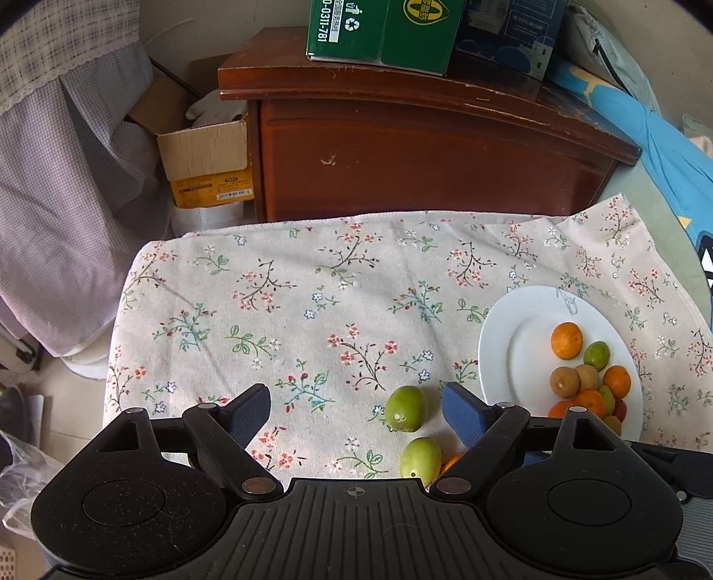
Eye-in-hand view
**Question:** How far into the scene is the cloth at (333, 312), counting from the camera? In mm, please. Return JSON.
**Answer:** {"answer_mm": 278}

**Question:** Planning a pinch grasp on the green fruit at (404, 413): how wide is it? In mm, please. Return JSON.
**Answer:** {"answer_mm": 28}

**Question:** Nearer to camera: the orange at (565, 341), or the green fruit at (404, 413)? Return JSON.
**Answer:** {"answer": "green fruit"}

